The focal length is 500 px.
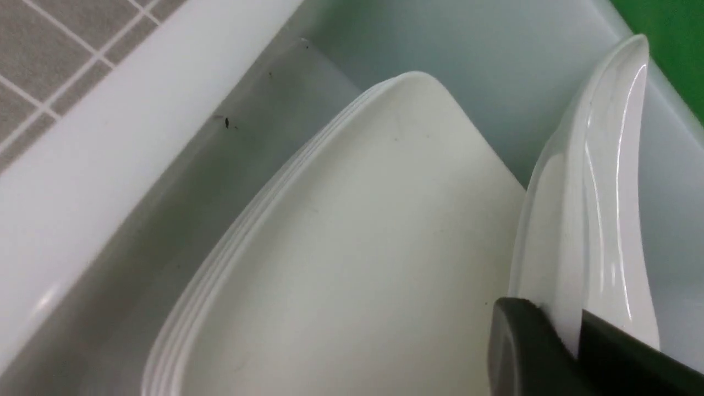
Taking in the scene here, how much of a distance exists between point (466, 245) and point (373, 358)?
8.7cm

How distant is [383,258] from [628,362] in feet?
0.482

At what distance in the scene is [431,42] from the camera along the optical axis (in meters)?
0.293

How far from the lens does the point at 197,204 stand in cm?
24.3

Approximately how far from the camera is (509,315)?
0.349 ft

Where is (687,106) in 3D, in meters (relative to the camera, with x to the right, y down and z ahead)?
(0.199, -0.058, 0.297)

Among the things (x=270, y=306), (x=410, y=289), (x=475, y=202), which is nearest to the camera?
(x=270, y=306)

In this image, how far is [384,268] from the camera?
0.232 metres

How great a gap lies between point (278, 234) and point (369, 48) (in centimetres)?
16.3

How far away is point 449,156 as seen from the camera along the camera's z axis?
271mm

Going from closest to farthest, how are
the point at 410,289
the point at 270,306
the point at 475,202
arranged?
the point at 270,306
the point at 410,289
the point at 475,202

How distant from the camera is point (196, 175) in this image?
0.247 meters

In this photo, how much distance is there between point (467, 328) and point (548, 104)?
5.63 inches

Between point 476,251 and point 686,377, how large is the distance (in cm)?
19.0

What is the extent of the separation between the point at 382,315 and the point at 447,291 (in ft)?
0.152

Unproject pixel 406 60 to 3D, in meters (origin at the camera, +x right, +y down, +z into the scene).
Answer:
(0.033, -0.089, 0.309)

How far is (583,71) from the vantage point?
0.278 m

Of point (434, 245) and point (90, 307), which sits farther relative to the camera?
point (434, 245)

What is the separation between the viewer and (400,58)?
1.016 ft

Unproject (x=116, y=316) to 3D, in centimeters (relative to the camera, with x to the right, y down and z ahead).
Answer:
(-9.9, 4.7, 20.9)

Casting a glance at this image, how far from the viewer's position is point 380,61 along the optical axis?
0.316 meters

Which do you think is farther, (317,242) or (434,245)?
(434,245)

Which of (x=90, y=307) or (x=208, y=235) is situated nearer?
(x=90, y=307)
